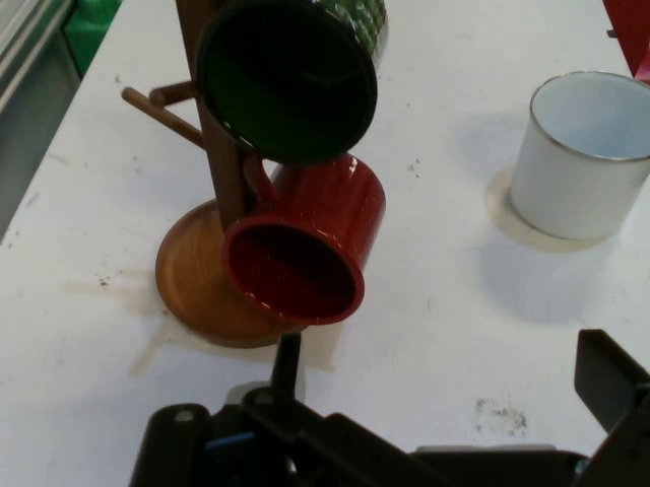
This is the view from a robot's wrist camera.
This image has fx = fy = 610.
For my depth test, please say which of the red mug at <304, 249> and the green mug at <286, 77> is the farther object.
The more distant is the red mug.
Estimate how far from the lens the point at <2, 440> is.
Estimated at 16.6in.
Distance of the wooden mug tree at <194, 274> from the lens?
Looks like 19.3in.
Is the point at <230, 166> nearer to the camera than the point at <51, 260>, or the other way round?
It's the point at <230, 166>.
What depth does the camera see the point at <474, 174> at?
Close to 22.7in.
Quick one: the point at <114, 222> or the point at <349, 174>, which is farther out from the camera?
The point at <114, 222>, I'd say.
What is the distance between the camera and the point at <572, 175>?
Roughly 18.3in.
What is the true 3D distance from the green mug at <286, 77> to the red mug at <304, 249>?
I get 5.8in.
